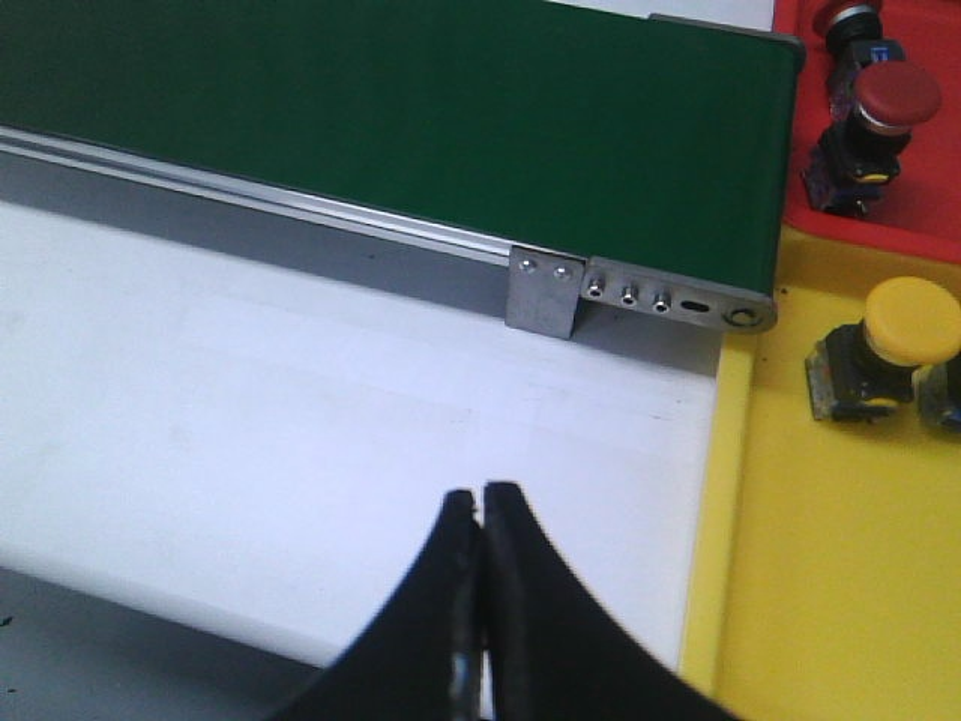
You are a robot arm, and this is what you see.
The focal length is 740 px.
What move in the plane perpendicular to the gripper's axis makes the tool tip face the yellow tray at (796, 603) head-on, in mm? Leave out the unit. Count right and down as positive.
130, 141
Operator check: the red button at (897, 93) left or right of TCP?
right
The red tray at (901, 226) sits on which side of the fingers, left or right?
right
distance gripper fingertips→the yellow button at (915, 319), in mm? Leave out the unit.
243
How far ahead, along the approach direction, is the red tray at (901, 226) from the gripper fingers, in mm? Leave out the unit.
299
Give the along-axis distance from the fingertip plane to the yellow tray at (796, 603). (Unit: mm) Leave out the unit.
158
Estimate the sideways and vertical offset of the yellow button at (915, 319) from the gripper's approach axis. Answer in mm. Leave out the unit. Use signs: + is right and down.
165, 22
